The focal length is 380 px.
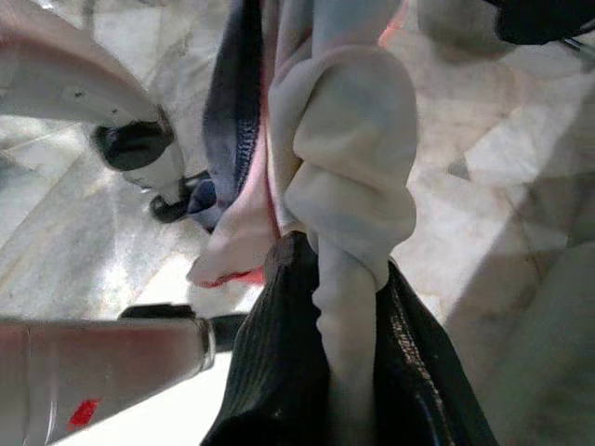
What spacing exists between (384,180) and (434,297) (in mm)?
712

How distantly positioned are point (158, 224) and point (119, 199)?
0.336 feet

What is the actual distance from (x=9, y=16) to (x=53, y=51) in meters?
0.03

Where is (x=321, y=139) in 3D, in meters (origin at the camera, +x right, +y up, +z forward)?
(0.004, 0.014, 0.068)

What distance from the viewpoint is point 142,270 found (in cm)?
72.3

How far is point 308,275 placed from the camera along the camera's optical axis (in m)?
0.07

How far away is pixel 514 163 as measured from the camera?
0.79 m

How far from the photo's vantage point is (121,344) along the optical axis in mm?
294

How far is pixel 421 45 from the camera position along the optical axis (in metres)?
0.86

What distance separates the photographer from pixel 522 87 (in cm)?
83.4

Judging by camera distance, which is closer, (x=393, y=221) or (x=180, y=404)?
(x=393, y=221)

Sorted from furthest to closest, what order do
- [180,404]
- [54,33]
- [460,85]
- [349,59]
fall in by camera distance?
[460,85] > [180,404] > [54,33] > [349,59]

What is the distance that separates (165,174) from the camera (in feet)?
1.74

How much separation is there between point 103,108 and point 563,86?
939mm

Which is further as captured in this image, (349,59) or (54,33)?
(54,33)

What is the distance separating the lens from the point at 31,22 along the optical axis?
28.3 cm

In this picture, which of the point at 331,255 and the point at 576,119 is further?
the point at 576,119

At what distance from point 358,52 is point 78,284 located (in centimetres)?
80.6

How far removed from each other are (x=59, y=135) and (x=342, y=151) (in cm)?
93.3

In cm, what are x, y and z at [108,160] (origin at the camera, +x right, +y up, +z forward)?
(-22.1, 6.9, 43.4)

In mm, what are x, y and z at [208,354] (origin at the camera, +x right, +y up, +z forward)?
(-120, -184, 505)

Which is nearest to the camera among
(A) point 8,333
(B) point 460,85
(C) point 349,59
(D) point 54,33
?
(C) point 349,59

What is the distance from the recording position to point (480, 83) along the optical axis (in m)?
0.84
